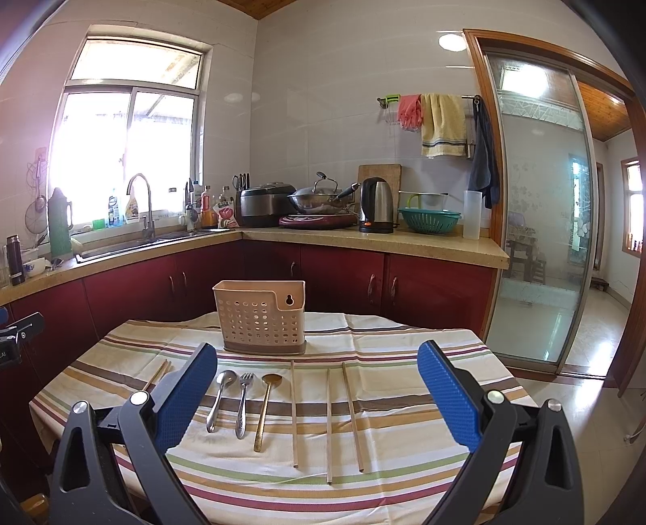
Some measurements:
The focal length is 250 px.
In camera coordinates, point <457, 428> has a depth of 68 mm.
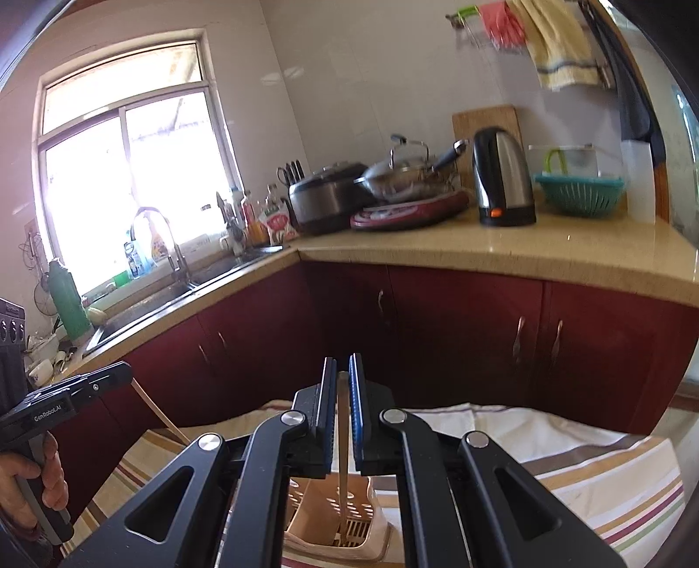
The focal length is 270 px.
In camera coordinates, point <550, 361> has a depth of 390 mm.
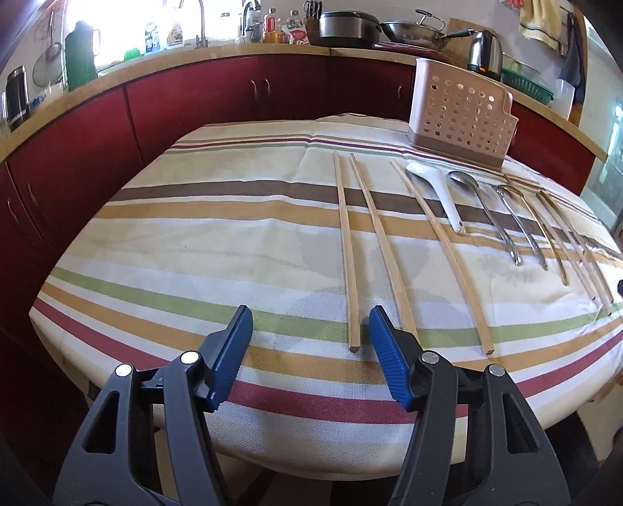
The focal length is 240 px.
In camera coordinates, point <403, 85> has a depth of 673 mm.
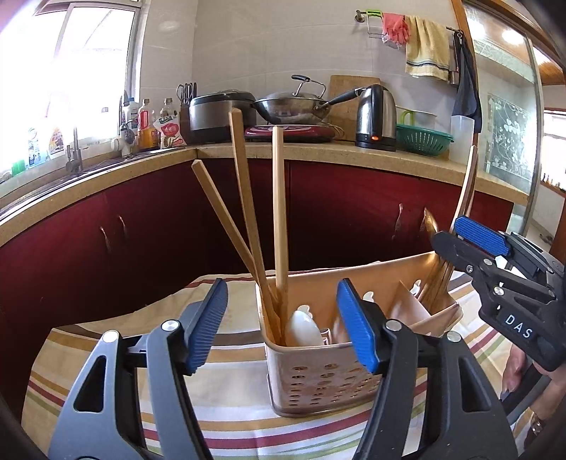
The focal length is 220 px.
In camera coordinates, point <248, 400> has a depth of 175 mm.
